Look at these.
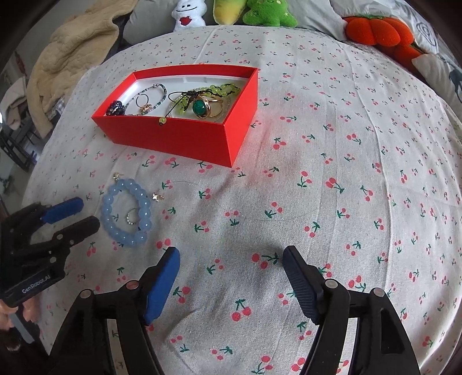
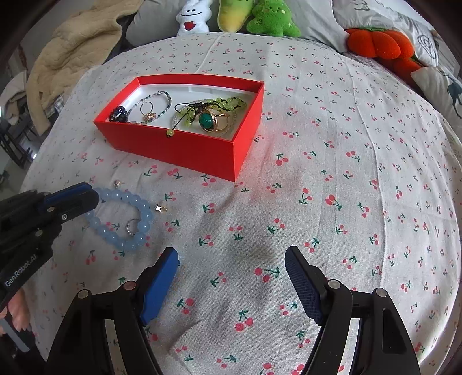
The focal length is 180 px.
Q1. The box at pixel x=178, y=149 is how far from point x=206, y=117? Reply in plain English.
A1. approx 3.7 centimetres

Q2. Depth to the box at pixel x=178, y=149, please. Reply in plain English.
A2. Roughly 14.7 centimetres from the viewpoint.

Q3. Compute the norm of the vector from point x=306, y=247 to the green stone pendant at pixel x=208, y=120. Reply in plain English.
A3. Around 13.1 centimetres, point to point.

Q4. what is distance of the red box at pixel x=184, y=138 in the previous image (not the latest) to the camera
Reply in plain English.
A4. Roughly 13.9 centimetres.

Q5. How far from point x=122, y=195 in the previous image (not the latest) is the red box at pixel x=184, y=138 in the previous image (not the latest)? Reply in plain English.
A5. About 9.0 centimetres.

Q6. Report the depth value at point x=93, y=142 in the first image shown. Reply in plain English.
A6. Approximately 19.4 centimetres.

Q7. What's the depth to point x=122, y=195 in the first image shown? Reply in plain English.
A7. Estimated at 16.0 centimetres.

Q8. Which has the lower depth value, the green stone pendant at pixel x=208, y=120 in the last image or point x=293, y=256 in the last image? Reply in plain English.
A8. The closer one is point x=293, y=256 in the last image.

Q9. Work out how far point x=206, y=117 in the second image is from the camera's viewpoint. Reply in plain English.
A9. Close to 13.9 centimetres.

